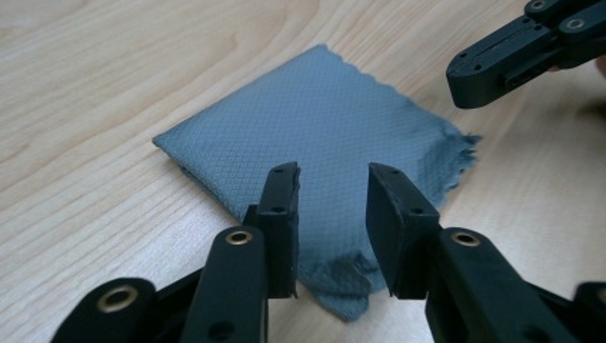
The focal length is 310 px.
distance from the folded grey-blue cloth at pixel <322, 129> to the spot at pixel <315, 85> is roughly 3 cm
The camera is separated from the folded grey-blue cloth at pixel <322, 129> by 17 cm.
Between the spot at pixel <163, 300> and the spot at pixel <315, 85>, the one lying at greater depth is the spot at pixel <315, 85>.
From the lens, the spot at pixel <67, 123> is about 16 cm away.
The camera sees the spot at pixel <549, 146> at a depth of 18 cm.
